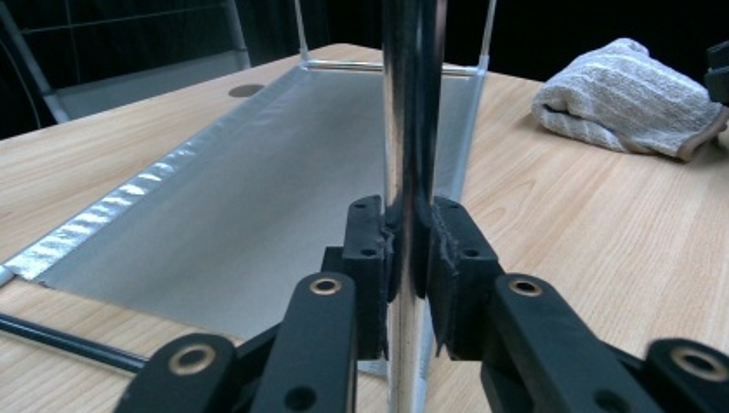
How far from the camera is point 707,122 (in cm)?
29.9

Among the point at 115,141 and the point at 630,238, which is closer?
the point at 630,238

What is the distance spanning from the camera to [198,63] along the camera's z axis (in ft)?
5.415

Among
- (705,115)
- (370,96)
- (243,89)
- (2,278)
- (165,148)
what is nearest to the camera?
(2,278)

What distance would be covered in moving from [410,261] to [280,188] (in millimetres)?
234

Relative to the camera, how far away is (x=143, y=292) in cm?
22.6

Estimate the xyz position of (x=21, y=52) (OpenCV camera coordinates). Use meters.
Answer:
(-1.095, -0.491, 1.206)

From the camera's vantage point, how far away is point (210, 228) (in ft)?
0.893

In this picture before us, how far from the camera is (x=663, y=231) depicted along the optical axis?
0.248 meters

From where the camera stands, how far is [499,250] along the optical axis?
0.785 ft

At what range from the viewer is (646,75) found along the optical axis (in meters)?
0.307

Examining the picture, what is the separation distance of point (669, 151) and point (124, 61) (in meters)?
1.903

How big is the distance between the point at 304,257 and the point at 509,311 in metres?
0.191

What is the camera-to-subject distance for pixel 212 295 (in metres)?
0.221

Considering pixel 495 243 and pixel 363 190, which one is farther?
pixel 363 190

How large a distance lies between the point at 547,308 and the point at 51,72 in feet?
6.160

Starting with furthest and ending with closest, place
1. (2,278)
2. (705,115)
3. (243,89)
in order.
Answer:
(243,89) > (705,115) > (2,278)

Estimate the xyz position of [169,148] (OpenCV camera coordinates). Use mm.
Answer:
(-196, -58, 377)

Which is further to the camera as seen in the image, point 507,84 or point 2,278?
point 507,84

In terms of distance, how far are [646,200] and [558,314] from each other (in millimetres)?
278

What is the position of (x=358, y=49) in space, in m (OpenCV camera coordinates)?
(-0.011, -0.269, 0.646)

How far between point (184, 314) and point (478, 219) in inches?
7.71

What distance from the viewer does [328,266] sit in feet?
0.278
